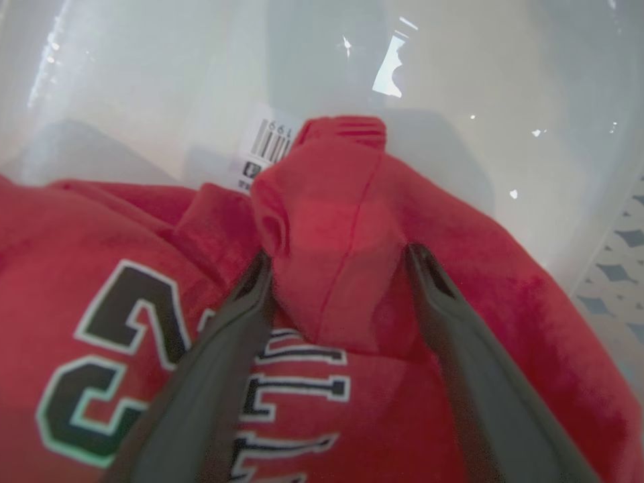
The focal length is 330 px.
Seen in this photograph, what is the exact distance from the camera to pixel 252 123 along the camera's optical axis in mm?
107

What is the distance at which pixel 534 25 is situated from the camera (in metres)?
0.10

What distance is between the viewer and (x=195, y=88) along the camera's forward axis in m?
0.10

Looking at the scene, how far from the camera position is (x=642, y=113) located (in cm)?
8.9

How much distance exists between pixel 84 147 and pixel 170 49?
4.2cm

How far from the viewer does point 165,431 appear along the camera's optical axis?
5.8cm

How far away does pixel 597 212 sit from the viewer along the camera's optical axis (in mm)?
101

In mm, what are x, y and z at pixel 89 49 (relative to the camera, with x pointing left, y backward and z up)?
(69, -99, 57)

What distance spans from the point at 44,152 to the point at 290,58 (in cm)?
8.2

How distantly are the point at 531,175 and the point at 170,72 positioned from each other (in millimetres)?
124

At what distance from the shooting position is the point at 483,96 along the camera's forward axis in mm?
103

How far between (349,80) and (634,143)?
9.3 centimetres

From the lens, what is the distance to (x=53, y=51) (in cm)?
9.6

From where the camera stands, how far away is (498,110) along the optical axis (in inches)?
4.10

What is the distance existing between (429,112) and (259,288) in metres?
0.08

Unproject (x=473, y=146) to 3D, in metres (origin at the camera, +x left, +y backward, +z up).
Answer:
(-0.052, -0.108, 0.033)

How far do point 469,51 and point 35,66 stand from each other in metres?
0.13

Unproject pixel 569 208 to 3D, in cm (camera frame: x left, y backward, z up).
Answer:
(-9.0, -11.0, 1.2)
